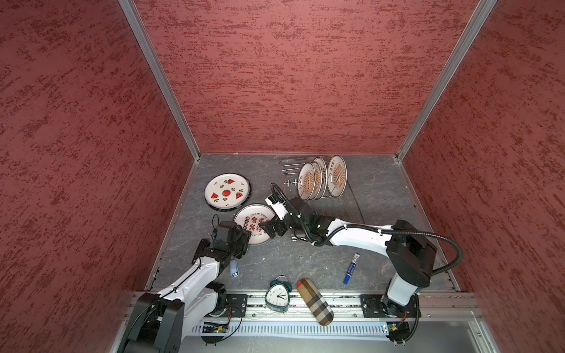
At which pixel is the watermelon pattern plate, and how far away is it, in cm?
(226, 191), 104.2 cm
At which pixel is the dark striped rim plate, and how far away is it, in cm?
(226, 191), 104.1 cm
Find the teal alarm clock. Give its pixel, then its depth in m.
(277, 295), 0.736 m
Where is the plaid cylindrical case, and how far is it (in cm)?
(325, 316), 70.6 cm
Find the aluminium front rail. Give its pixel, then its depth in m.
(347, 307), 0.767 m
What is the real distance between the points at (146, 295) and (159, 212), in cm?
56.5
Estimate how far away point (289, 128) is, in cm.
113.6
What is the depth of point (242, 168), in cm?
118.7
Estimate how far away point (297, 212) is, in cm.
62.2
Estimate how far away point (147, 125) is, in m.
0.852
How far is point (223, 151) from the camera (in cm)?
127.4
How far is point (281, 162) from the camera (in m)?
1.061
